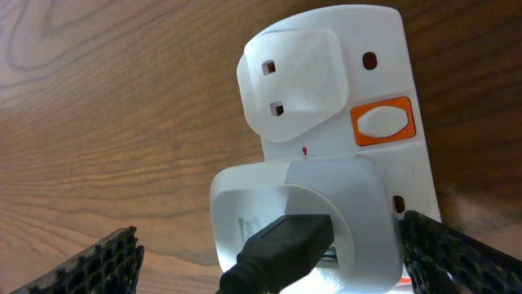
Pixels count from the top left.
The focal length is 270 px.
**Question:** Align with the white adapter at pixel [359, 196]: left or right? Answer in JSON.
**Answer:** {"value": "right"}

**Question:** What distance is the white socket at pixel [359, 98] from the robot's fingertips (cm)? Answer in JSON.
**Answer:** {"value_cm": 6.5}

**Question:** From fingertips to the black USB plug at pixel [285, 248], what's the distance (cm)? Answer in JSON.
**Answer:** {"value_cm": 4.0}

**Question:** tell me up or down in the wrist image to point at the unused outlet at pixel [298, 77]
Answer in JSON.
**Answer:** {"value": "up"}

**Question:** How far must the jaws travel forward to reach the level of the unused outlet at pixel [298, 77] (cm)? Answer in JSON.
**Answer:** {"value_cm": 3.6}

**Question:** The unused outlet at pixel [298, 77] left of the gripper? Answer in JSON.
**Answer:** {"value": false}

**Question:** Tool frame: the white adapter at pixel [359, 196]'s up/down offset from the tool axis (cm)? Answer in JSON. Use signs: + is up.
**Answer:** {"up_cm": 2.6}

